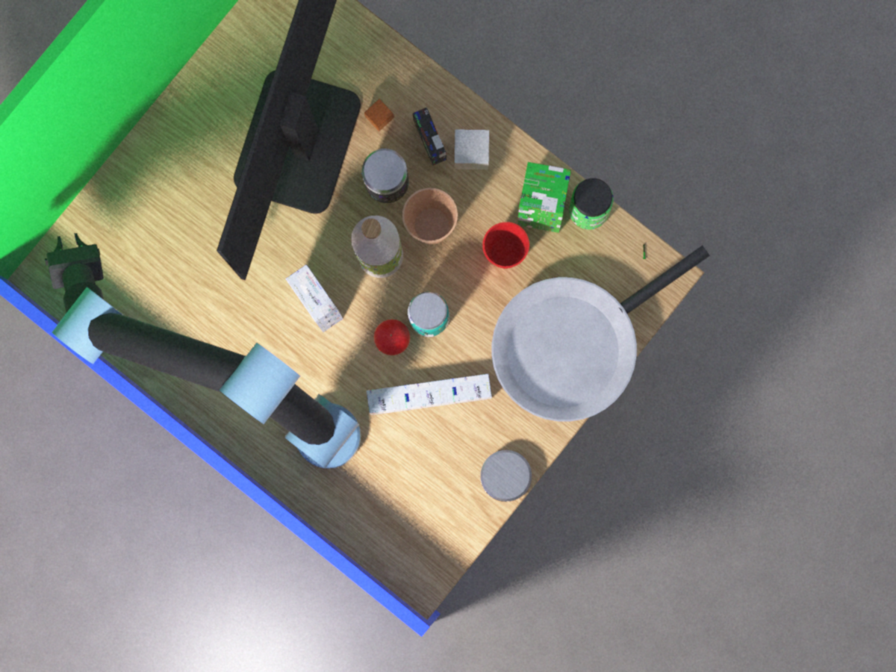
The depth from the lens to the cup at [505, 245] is 3.59 meters.
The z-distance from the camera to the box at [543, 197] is 3.40 meters.
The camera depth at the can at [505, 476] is 3.52 meters.
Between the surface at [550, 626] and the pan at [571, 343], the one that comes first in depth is the pan at [571, 343].
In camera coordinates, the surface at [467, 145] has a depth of 3.55 meters.
